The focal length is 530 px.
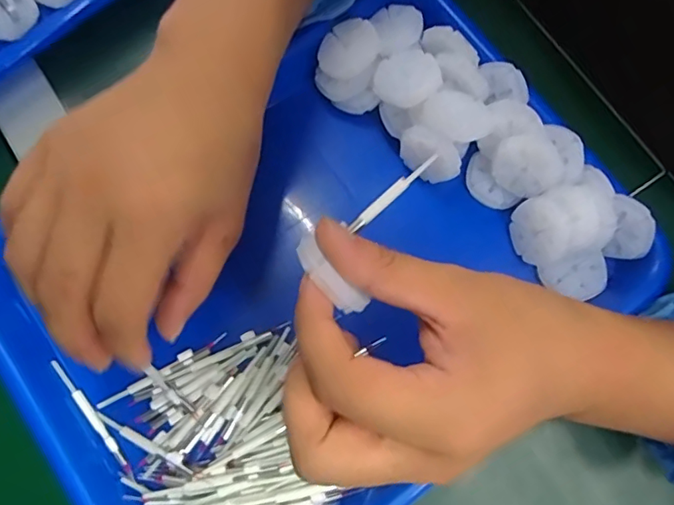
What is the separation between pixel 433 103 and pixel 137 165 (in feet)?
0.54

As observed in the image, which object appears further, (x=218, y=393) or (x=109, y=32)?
(x=109, y=32)

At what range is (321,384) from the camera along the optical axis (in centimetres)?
18.3

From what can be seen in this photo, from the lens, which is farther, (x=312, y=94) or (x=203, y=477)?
(x=312, y=94)

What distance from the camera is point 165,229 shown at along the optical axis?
215 mm

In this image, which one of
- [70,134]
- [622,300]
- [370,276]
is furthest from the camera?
[622,300]

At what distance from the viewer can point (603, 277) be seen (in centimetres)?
30.2

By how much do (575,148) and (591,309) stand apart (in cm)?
10.5

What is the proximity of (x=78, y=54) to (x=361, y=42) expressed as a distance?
7.67 inches

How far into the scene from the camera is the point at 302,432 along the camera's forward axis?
0.632 feet

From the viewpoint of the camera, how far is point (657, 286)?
285 millimetres

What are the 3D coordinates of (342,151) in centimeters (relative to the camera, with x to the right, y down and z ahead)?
(0.4, -6.5, 33.5)

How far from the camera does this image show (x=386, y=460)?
0.19 m

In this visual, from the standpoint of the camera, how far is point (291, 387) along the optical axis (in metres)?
0.20

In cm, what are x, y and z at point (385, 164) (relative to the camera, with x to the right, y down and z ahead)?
(3.1, -5.6, 33.5)

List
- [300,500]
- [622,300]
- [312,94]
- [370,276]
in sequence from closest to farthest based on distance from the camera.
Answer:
[370,276] < [300,500] < [622,300] < [312,94]

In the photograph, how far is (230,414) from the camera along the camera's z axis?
0.28 m

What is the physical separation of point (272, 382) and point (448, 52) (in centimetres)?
21.1

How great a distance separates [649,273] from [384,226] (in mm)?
150

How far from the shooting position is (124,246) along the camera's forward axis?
0.21 meters

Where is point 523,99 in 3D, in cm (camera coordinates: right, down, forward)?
(10.8, -8.9, 30.6)

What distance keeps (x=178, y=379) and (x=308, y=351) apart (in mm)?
128

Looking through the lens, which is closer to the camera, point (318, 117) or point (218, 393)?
point (218, 393)
